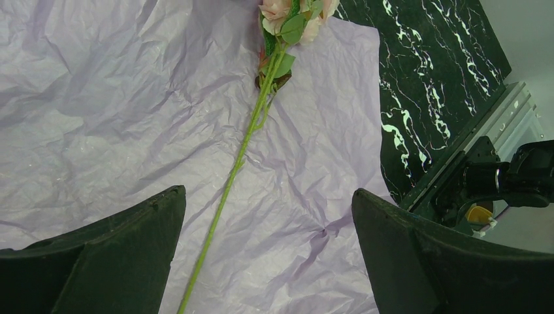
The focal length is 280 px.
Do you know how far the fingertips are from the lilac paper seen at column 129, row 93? 207 mm.
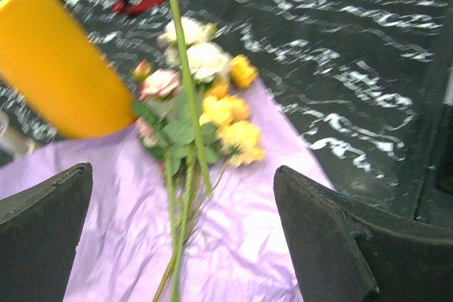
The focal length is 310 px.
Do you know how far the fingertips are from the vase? 224 mm.
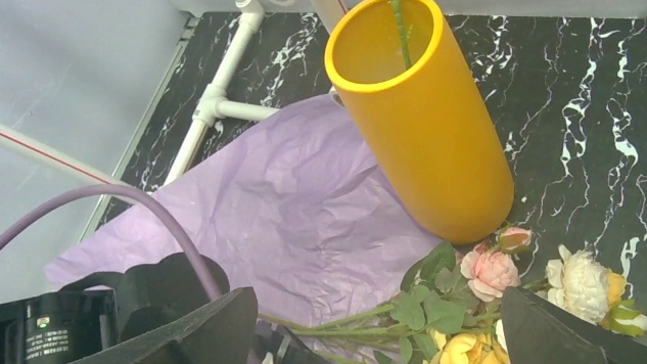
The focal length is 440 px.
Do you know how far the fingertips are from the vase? 193 mm.
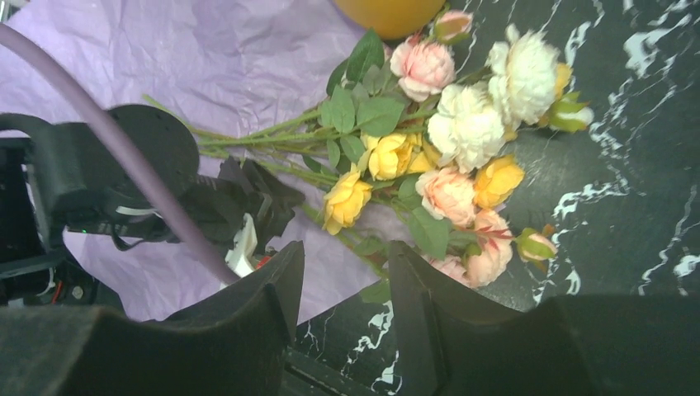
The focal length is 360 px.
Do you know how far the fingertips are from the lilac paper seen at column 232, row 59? 365 mm.
